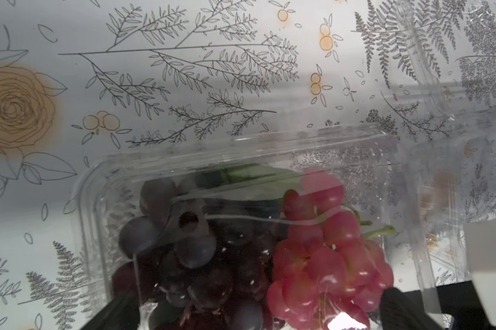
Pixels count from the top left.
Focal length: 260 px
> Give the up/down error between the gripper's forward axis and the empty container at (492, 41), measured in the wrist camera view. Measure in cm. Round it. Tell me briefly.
6 centimetres up relative to the gripper axis.
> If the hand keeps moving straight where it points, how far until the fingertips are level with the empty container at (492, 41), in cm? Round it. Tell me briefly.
26 centimetres forward.
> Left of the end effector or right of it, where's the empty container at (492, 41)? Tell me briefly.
Looks like right.
